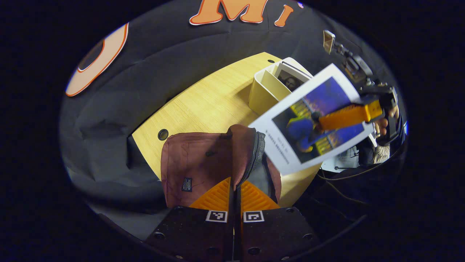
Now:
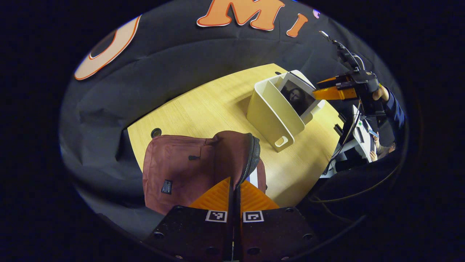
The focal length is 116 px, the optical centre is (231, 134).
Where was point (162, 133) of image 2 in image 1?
[170, 133]
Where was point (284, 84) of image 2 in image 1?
[279, 73]
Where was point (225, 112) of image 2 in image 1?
[228, 104]
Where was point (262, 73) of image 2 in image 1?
[256, 62]
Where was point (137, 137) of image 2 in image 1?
[144, 141]
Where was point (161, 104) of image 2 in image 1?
[162, 105]
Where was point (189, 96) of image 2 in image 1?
[189, 94]
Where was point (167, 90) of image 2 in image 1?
[167, 90]
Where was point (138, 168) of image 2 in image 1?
[151, 172]
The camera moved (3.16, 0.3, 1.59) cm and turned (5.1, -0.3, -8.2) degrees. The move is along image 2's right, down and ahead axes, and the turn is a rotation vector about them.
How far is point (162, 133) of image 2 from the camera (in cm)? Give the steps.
Match in image 1: (170, 133)
Lens distortion: too large to triangulate
Estimated depth ≈ 42.0 cm
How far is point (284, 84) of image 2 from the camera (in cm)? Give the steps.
Match in image 1: (279, 73)
Lens distortion: too large to triangulate
Estimated depth ≈ 35.8 cm
